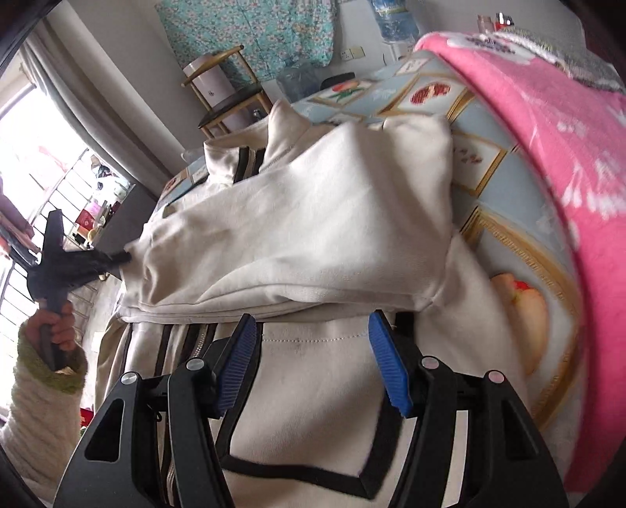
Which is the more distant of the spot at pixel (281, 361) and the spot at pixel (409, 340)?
the spot at pixel (281, 361)
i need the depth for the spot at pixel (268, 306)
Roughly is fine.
roughly 17 cm
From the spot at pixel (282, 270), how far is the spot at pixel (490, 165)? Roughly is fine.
roughly 19 cm
